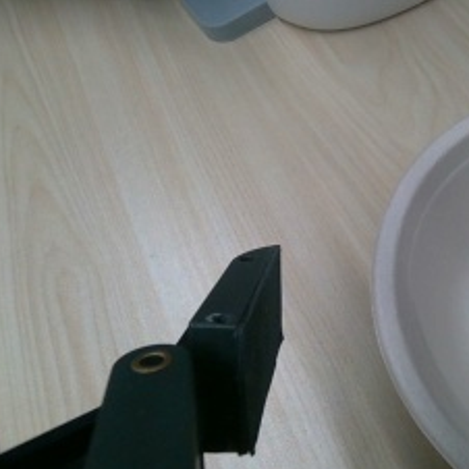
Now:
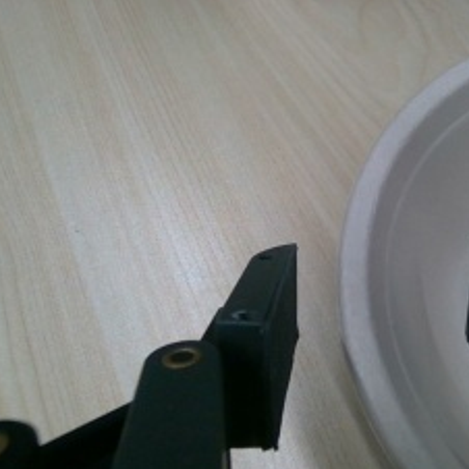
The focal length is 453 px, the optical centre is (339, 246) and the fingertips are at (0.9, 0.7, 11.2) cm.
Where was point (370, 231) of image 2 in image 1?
[396, 250]
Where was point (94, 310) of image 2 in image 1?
[168, 321]
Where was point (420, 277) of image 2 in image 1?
[436, 288]
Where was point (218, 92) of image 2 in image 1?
[265, 141]
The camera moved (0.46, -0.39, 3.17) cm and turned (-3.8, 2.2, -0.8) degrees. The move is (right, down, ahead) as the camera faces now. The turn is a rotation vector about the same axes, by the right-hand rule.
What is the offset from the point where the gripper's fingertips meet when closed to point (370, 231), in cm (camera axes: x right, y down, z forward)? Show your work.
Same point in image 1: (396, 250)
Lens distortion: small
Corrected for the turn = (396, 250) rotated by (3.8, -2.2, 0.8) degrees = (379, 221)
Shift in y = 221 − 231 = -10 px
Pixels from centre = 221 − 246 = -25 px
Depth = (focal length × move down − pixels from centre × move ahead) / shift = (453 × (-0.39) − (-25) × 3.17) / (-10) = (-176.67 − (-79.25)) / (-10) = -97.42 / (-10) = 9.7 cm
Right of the camera = (x − centre x) × depth / focal length = (370 − 339) × 9.7 / 453 = 0.7 cm
Down from the camera = (y − centre y) × depth / focal length = (231 − 246) × 9.7 / 453 = -0.3 cm
From the fingertips = (right, down, depth) − fingertips = (0.7, -0.3, 9.7) − (0.9, 0.7, 11.2) = (-0.2, -1.0, -1.5) cm
Between the fingers? maybe
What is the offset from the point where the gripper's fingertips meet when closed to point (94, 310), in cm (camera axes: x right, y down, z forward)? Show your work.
Same point in image 1: (168, 321)
Lens distortion: small
Corrected for the turn = (168, 321) rotated by (3.8, -2.2, 0.8) degrees = (149, 289)
Shift in x = 149 − 94 = 55 px
Pixels from centre = 149 − 339 = -190 px
Depth = (focal length × move right − pixels from centre × move ahead) / shift = (453 × 0.46 − (-190) × 3.17) / 55 = (208.38 − (-602.3)) / 55 = 810.68 / 55 = 14.7 cm
Right of the camera = (x − centre x) × depth / focal length = (94 − 339) × 14.7 / 453 = -8.0 cm
Down from the camera = (y − centre y) × depth / focal length = (310 − 246) × 14.7 / 453 = 2.1 cm
From the fingertips = (right, down, depth) − fingertips = (-8.0, 2.1, 14.7) − (0.9, 0.7, 11.2) = (-8.9, 1.4, 3.5) cm
Between the fingers? no
